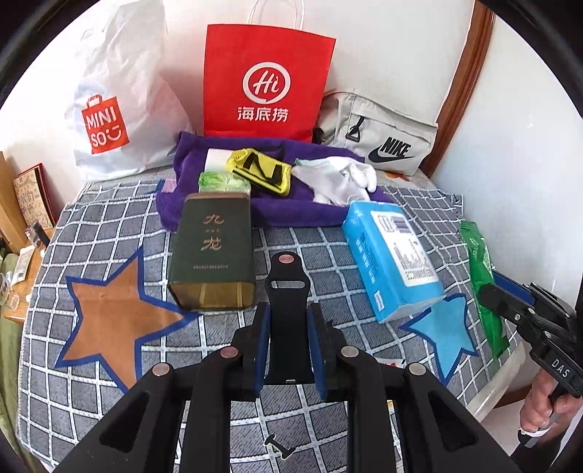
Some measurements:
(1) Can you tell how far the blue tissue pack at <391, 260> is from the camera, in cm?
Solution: ~23.7 centimetres
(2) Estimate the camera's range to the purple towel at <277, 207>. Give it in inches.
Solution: ~11.3 inches
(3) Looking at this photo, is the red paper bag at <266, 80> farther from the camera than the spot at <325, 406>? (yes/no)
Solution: Yes
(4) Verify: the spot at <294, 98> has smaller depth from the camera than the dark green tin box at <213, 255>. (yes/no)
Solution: No
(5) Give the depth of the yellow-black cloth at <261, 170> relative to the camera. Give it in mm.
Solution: ~333 millimetres
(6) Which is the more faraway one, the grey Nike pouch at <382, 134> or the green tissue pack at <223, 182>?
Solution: The grey Nike pouch
